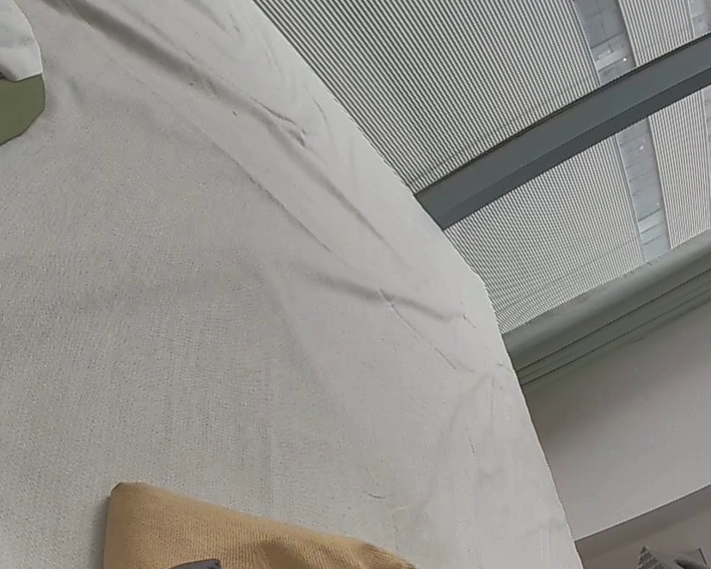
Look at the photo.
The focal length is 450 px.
Weighing pixel 79,419 against pixel 528,128 for camera distance, the nearer is pixel 79,419.
Going straight from pixel 79,419 to pixel 218,537 covers 0.095 meters.
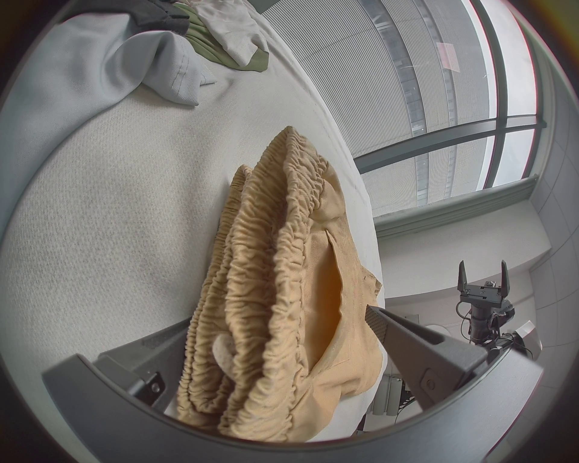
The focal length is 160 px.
Weighing pixel 352,145 against pixel 202,266 for camera distance, the nearer is pixel 202,266.
Going straight from pixel 352,145 to pixel 202,266 covers 1.428 meters.
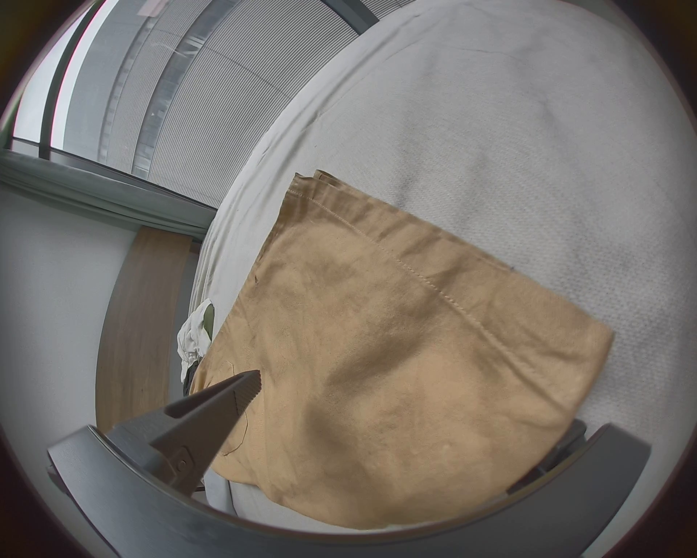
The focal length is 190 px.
Weighing pixel 380,199 against pixel 424,248 for camera distance, the nearer is pixel 424,248.
Going straight from pixel 305,440 to pixel 260,119 covers 1.208 meters.
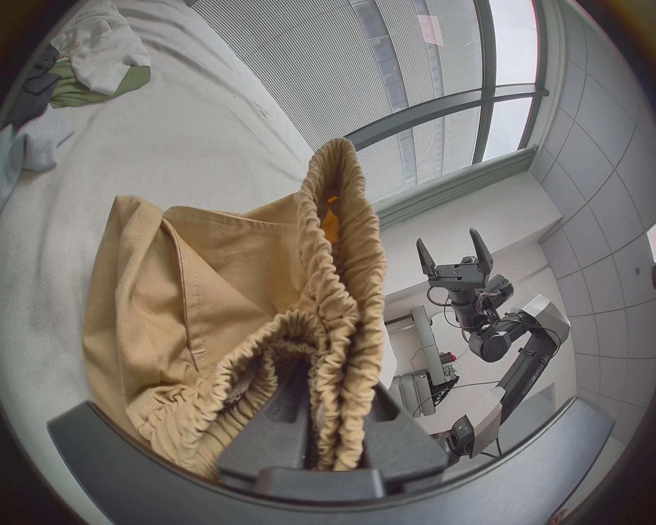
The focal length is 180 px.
Weighing pixel 463,229 against pixel 316,119 for camera distance, the nearer is pixel 316,119.
Going straight from pixel 429,406 to pixel 427,401 covers 0.090 meters.
